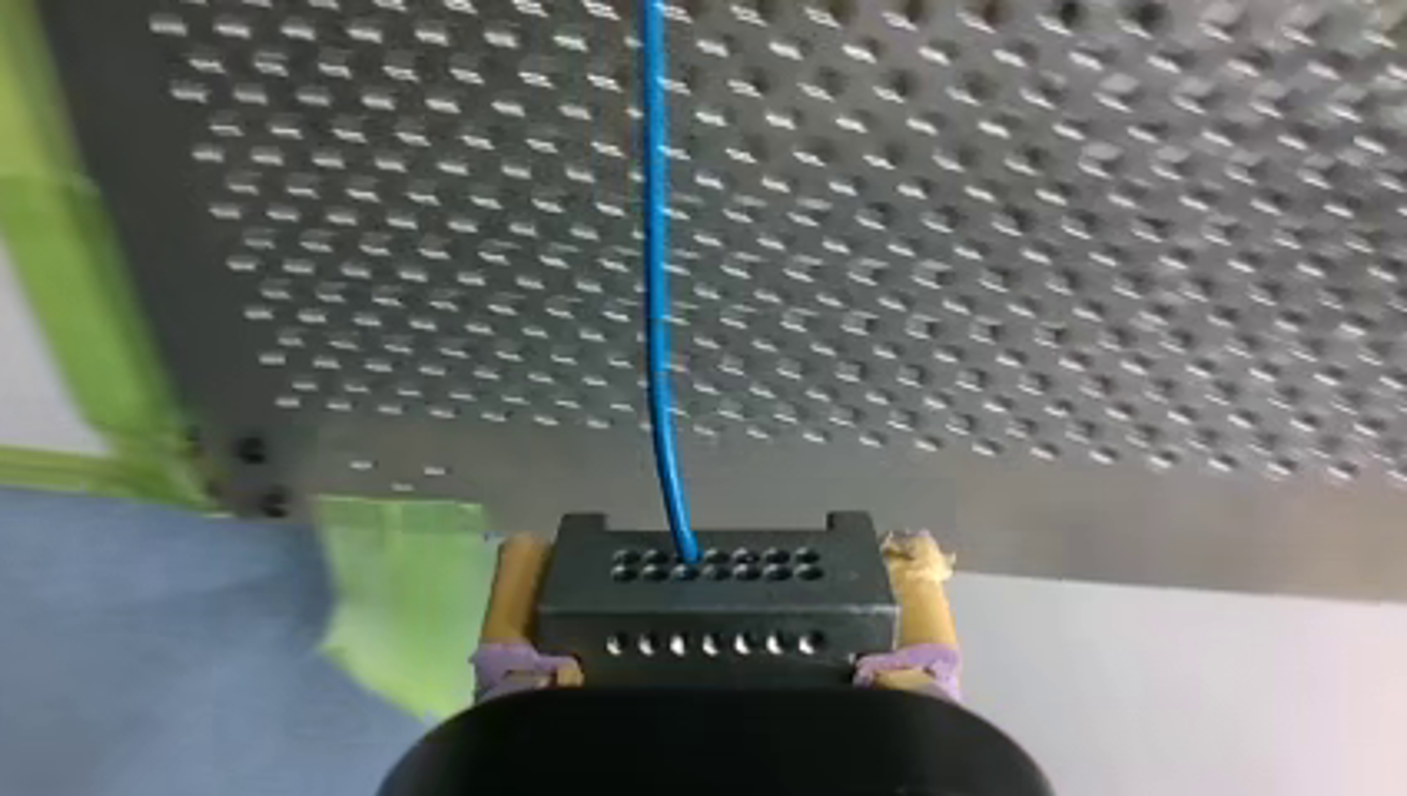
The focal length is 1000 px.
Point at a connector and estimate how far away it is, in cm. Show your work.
Location: (715, 615)
Edge pixels: (539, 598), (894, 598)
Span in the image = 894 − 539 = 355 px
Actual span ≈ 3.9 cm
Depth = focal length × actual span / span in the image = 1000 × 3.9 / 355 = 11.0 cm
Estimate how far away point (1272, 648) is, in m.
0.415
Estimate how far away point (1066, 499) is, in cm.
36.4
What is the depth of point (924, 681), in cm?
10.9
